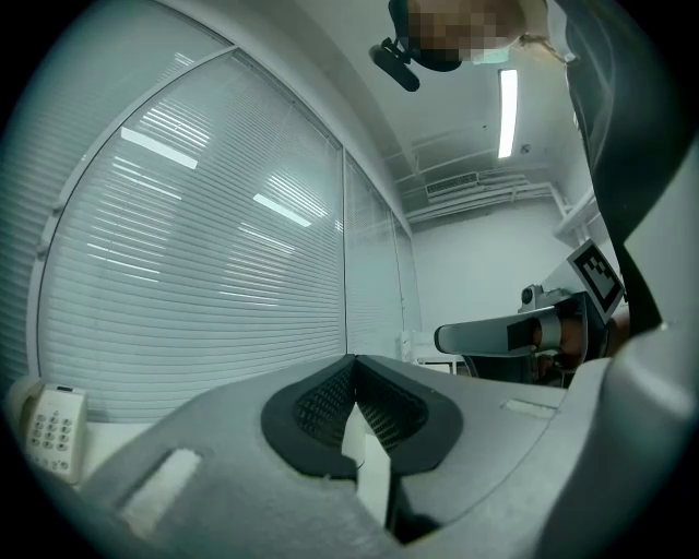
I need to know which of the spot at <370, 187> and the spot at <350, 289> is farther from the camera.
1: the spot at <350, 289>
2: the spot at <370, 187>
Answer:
2
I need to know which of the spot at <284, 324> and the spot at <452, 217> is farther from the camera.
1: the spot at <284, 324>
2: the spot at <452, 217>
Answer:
2
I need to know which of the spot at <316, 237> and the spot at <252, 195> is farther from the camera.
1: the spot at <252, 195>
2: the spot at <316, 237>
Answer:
2
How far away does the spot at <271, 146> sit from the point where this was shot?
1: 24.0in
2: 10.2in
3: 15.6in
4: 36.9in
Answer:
1
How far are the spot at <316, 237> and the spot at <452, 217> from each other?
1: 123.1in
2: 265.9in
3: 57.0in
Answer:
1
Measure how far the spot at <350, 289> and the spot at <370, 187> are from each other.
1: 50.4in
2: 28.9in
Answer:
1
